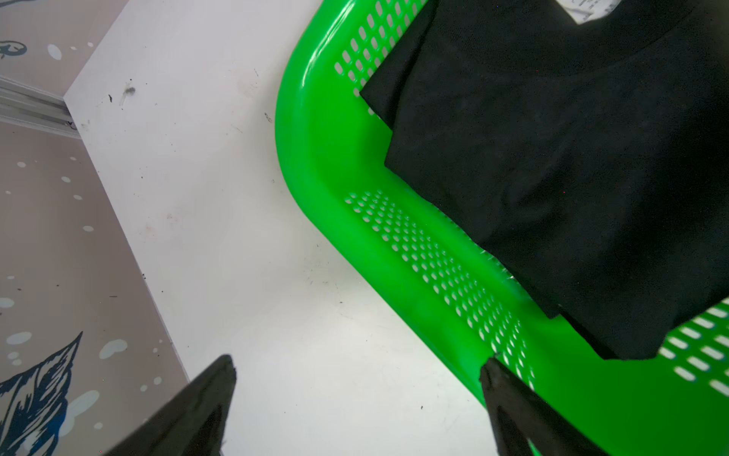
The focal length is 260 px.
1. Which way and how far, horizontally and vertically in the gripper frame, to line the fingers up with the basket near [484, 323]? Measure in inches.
Move 2.7 inches to the right and 0.9 inches down.
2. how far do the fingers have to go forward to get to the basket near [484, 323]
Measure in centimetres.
That'd be 4.1 centimetres.
